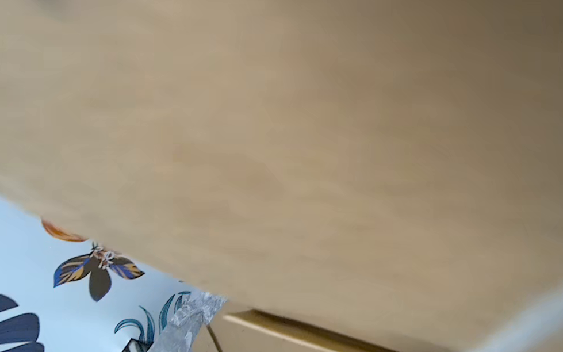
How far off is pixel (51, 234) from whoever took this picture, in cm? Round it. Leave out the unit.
60
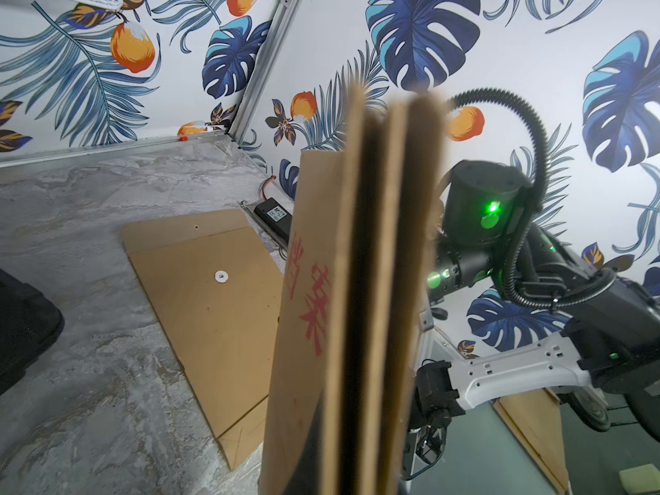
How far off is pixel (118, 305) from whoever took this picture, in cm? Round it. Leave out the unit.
42
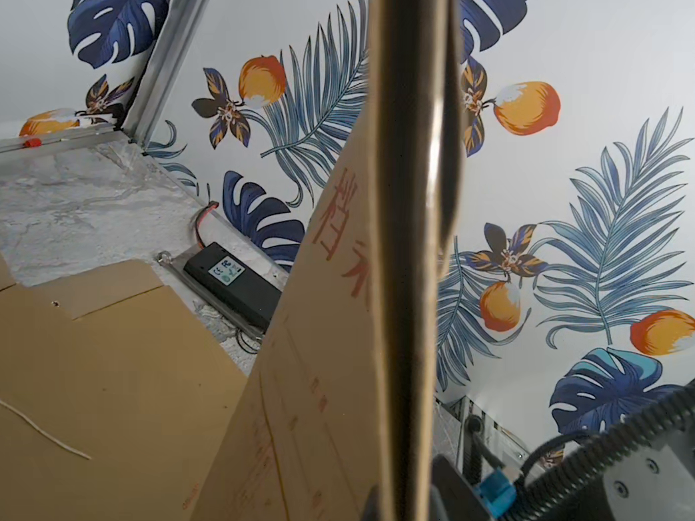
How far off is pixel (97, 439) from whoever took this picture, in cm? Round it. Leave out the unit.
44
